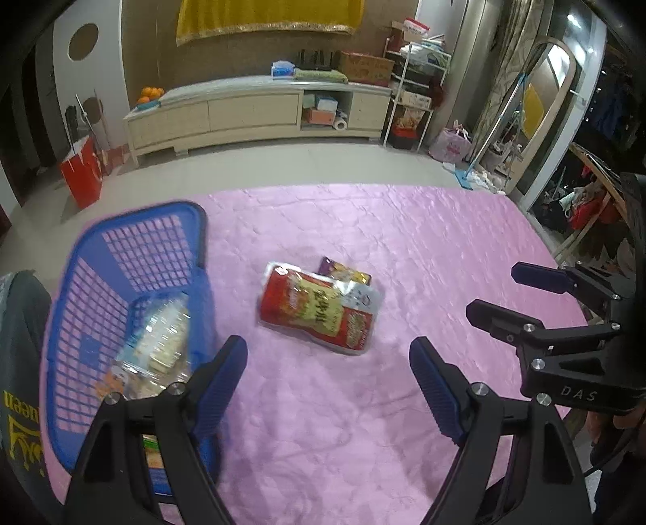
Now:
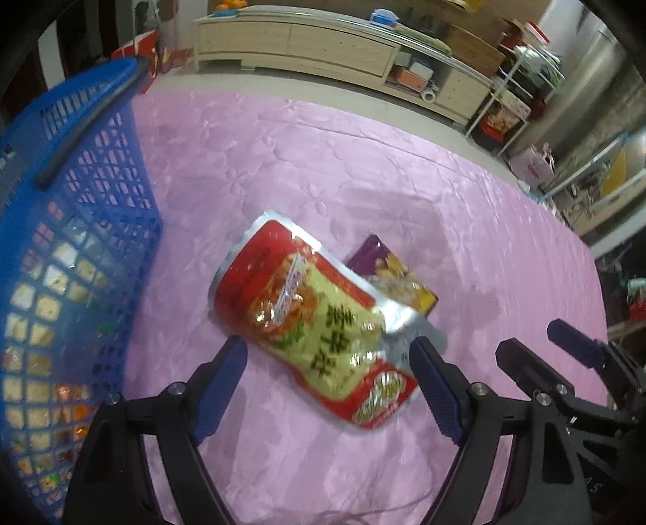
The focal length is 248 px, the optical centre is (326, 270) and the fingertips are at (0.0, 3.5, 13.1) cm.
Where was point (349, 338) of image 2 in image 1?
[328, 302]
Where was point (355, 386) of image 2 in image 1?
[339, 325]
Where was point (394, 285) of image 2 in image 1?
[341, 275]
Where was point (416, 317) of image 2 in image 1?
[357, 284]
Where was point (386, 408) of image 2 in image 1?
[362, 333]
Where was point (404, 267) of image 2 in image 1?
[345, 266]
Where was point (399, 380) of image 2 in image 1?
[360, 315]
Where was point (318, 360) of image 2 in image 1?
[318, 316]
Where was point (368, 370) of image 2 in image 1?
[342, 314]
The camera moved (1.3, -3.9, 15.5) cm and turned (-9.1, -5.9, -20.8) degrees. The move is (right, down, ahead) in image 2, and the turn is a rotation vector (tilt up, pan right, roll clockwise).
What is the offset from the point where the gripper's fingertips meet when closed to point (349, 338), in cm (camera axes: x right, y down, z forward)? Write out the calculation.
Same point in image 1: (328, 302)
Lens distortion: small
Without the rotation = (328, 302) rotated by (9.1, 5.9, 20.8) degrees = (349, 267)
Disparity in y = 267 - 338 = -71 px
Pixels from centre = 267 - 270 = -3 px
Depth = (focal length × move down - pixels from centre × move ahead) / disparity = (248 × (-3.9) - (-3) × 15.5) / (-71) = (-967.2 - (-46.5)) / (-71) = -920.7 / (-71) = 13.0 cm
Right of the camera ≈ 1.3 cm
Down from the camera ≈ 3.7 cm
From the fingertips = (right, down, depth) - fingertips = (1.3, 3.7, 13.0) - (0.0, 3.5, 13.1) = (1.3, 0.2, -0.1) cm
Is that point where the fingertips would close? yes
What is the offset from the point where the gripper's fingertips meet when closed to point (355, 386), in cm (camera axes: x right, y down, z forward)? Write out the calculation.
Same point in image 1: (339, 325)
Lens distortion: too large to triangulate
Depth ≈ 12.3 cm
Right of the camera ≈ 1.6 cm
Down from the camera ≈ 6.2 cm
From the fingertips = (right, down, depth) - fingertips = (1.6, 6.2, 12.3) - (0.0, 3.5, 13.1) = (1.6, 2.7, -0.8) cm
Is that point where the fingertips would close? no
